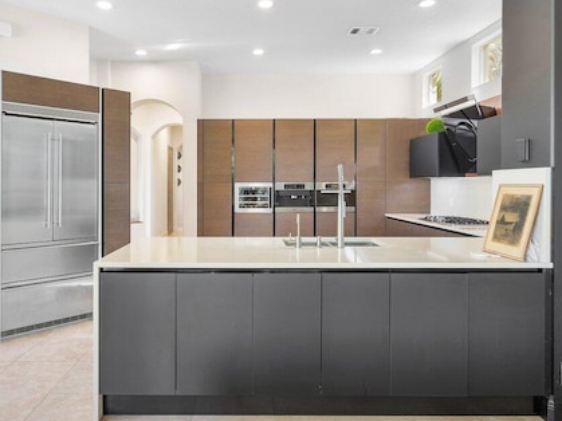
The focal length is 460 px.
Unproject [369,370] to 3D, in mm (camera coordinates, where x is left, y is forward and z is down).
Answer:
(-466, 2522, 844)

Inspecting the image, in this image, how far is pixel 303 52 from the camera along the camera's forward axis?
18.6ft

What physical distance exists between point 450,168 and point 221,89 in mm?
3453

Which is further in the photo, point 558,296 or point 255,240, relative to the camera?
point 255,240

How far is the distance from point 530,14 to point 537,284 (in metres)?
1.50

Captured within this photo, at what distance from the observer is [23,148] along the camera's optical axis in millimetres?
3769

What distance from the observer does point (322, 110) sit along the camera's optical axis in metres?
6.92

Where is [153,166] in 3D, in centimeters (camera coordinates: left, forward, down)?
(255, 917, -88)

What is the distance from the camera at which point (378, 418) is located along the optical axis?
2.57 metres

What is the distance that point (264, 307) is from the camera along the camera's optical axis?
2495mm

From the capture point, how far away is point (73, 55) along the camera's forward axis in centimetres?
460

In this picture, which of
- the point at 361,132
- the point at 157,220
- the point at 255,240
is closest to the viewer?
the point at 255,240

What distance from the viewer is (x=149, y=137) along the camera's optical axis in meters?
8.90

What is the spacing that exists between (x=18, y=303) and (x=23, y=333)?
0.85 feet

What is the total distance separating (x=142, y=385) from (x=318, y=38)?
404 centimetres

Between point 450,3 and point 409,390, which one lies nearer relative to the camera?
point 409,390

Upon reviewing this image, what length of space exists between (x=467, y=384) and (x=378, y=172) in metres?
4.07

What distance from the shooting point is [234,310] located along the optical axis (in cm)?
249

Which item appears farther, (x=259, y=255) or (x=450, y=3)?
(x=450, y=3)

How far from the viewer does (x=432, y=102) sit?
250 inches

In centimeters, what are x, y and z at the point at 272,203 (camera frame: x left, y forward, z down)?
(11, 635, -11)

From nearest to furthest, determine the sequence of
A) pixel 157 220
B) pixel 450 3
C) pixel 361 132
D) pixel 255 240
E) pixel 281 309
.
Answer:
pixel 281 309 → pixel 255 240 → pixel 450 3 → pixel 361 132 → pixel 157 220

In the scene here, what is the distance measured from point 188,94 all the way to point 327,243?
3649 millimetres
